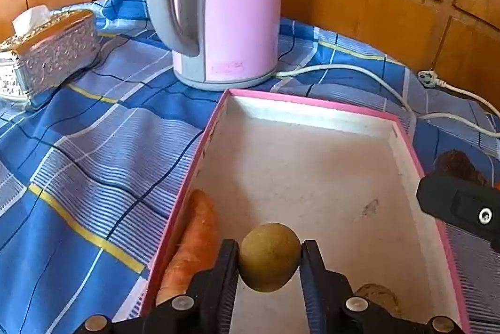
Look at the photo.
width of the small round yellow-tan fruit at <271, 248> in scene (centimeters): 2.4
